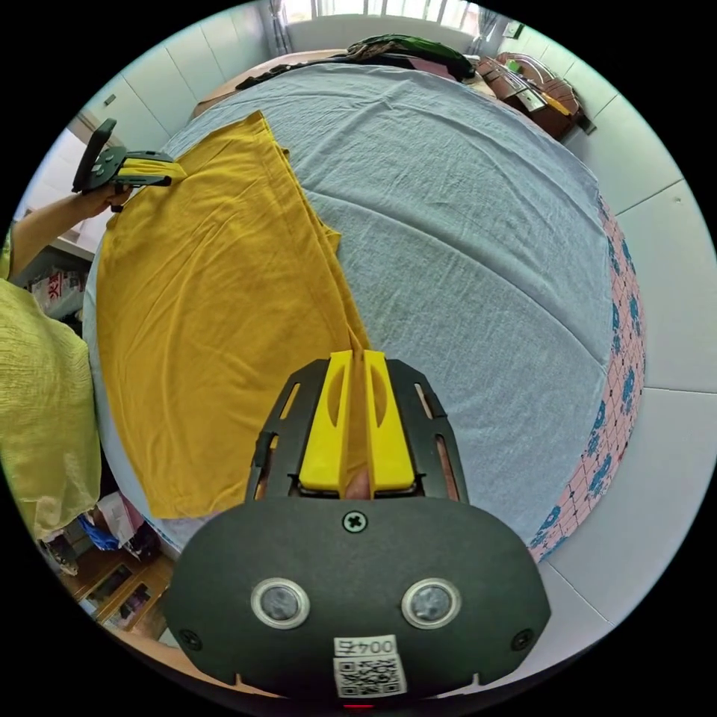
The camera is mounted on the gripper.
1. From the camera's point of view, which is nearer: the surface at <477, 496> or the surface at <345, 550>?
surface at <345, 550>
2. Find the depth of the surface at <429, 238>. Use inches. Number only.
8
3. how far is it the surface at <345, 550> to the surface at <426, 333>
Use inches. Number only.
8
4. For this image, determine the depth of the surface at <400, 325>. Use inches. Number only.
8
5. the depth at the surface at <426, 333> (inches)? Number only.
8
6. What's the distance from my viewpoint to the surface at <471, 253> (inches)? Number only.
8
